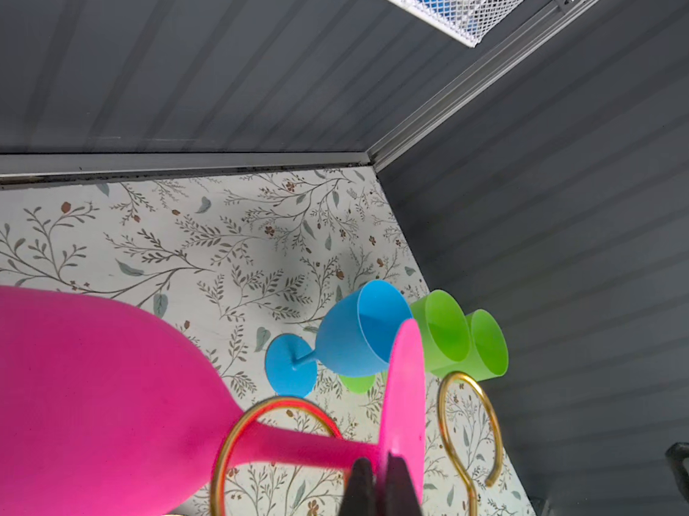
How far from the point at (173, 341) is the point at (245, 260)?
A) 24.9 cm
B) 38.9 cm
B) 38.9 cm
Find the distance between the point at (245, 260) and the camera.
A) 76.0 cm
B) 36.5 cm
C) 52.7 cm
C) 52.7 cm
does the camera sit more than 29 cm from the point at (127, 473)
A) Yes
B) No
B) No
